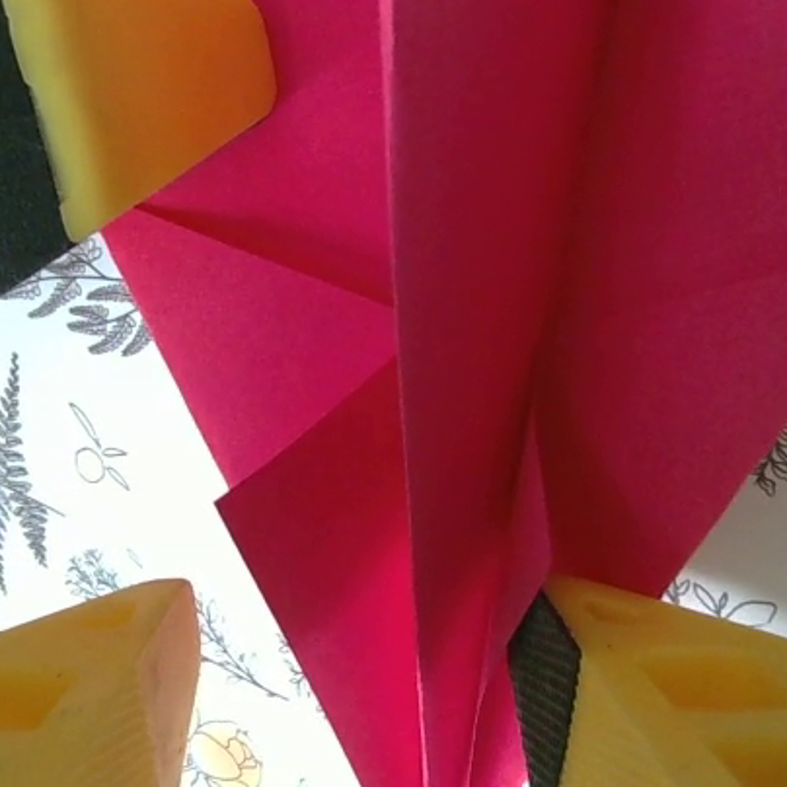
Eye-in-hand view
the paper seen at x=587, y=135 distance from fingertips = 63 millimeters
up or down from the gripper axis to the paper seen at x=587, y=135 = up
